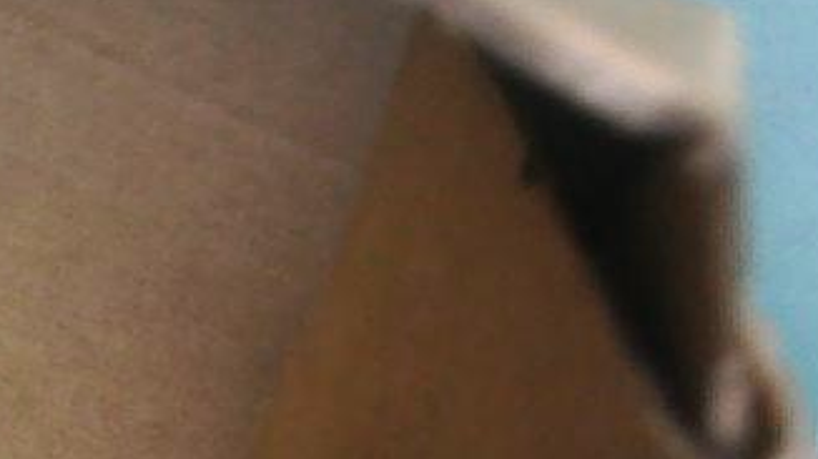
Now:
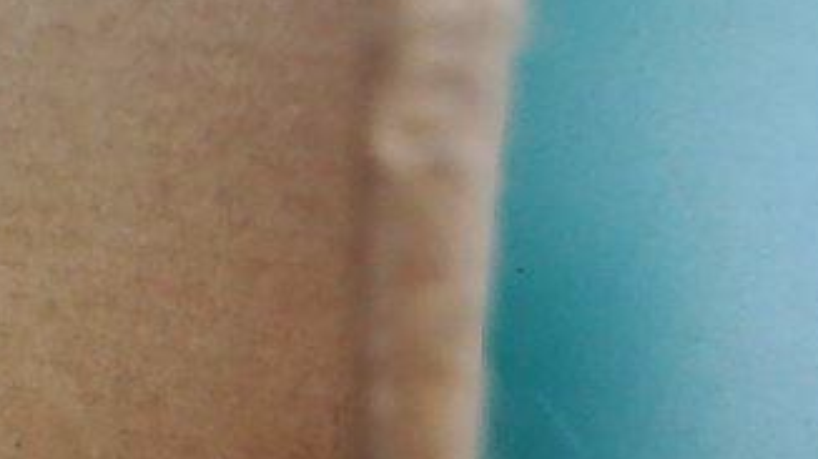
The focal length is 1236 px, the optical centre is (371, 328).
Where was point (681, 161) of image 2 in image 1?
out of view
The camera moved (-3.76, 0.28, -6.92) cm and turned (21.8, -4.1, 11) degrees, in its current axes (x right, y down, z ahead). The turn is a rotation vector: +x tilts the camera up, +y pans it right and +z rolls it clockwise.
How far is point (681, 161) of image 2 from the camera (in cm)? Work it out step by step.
Match in image 1: out of view, so can't triangulate
Estimated depth ≈ 28.1 cm
